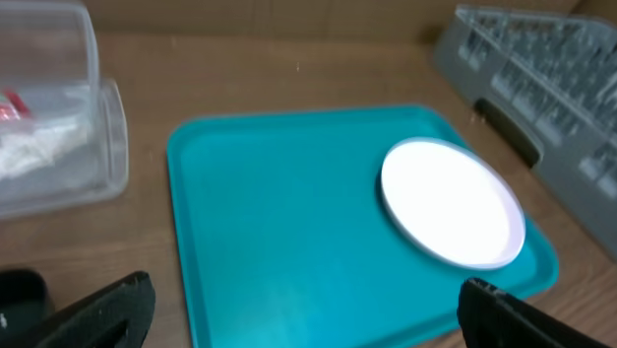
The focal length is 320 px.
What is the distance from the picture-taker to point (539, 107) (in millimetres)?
482

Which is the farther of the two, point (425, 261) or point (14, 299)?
point (425, 261)

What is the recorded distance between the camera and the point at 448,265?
0.352 metres

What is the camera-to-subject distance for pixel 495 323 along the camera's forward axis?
77mm

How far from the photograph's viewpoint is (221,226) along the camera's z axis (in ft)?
1.062

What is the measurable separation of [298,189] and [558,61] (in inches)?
30.47

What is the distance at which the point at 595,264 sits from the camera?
1.332 feet

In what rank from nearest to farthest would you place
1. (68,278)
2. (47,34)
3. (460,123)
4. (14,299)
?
(14,299) < (68,278) < (47,34) < (460,123)

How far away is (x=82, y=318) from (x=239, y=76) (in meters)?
0.463

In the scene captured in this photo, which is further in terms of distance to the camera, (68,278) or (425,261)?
(425,261)

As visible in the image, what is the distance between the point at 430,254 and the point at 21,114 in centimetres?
44.8

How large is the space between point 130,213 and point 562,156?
1.859 feet

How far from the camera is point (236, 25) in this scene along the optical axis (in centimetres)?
55.6

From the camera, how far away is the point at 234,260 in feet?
0.998

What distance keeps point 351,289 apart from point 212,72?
0.366 metres

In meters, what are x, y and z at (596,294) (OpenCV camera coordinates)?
(0.344, 0.143, 0.376)

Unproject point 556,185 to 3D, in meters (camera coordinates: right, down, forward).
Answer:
(0.368, 0.017, 0.469)

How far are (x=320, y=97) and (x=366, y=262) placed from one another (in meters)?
0.274

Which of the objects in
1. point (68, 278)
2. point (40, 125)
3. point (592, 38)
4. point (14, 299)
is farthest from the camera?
point (592, 38)

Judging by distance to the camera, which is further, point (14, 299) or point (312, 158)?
point (312, 158)

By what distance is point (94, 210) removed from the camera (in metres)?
0.306

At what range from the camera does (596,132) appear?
42.0 cm

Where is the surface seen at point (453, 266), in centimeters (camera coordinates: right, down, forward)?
(16.1, 10.3, 35.3)
